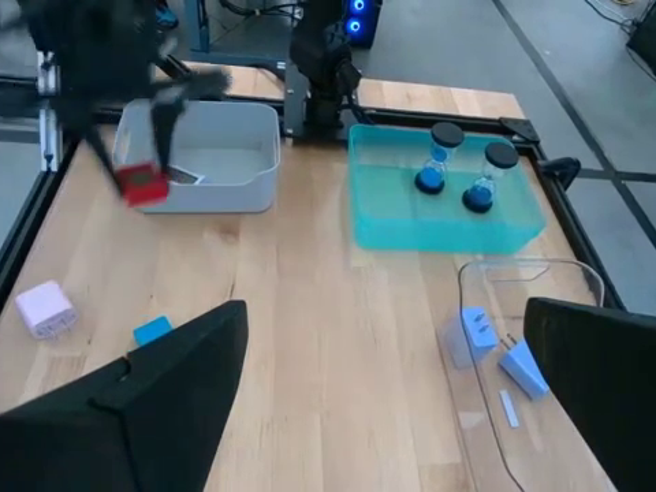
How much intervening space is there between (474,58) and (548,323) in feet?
9.87

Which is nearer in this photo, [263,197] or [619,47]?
[263,197]

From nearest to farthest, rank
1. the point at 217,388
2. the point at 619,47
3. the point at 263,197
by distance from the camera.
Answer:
1. the point at 217,388
2. the point at 263,197
3. the point at 619,47

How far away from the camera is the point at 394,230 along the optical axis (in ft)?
1.85

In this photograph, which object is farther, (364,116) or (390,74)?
(390,74)

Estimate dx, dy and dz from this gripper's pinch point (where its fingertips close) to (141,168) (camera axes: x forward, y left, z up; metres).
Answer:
(0.281, 0.177, 0.084)

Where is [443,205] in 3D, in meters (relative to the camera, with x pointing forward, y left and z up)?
(0.659, -0.174, 0.061)

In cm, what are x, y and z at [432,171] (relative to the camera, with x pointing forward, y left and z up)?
(66.0, -15.8, 11.2)

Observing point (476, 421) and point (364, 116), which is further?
point (364, 116)

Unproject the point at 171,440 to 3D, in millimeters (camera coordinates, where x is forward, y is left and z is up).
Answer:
(72, 25, -31)

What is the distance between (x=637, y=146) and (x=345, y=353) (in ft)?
8.47

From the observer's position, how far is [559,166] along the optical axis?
70.5 centimetres

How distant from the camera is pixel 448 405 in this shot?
0.47 meters

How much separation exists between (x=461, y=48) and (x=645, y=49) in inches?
55.95

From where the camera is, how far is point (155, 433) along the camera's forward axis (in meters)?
0.07

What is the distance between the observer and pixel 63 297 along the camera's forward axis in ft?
1.54

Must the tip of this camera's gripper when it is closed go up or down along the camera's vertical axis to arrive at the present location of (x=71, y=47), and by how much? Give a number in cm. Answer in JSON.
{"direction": "up", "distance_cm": 16.8}

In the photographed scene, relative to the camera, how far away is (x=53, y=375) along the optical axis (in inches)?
17.51

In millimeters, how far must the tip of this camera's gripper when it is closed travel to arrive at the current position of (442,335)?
440

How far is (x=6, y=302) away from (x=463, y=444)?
0.51 metres

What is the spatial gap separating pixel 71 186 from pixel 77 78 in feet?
0.92

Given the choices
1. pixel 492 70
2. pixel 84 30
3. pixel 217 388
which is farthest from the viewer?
pixel 492 70

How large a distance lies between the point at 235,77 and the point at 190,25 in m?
1.25

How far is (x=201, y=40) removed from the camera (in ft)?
6.14

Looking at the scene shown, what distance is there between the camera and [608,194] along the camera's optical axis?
2049mm

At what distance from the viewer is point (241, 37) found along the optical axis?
2213mm

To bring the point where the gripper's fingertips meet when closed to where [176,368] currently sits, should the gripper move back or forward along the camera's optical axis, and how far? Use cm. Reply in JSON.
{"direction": "back", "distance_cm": 3.5}
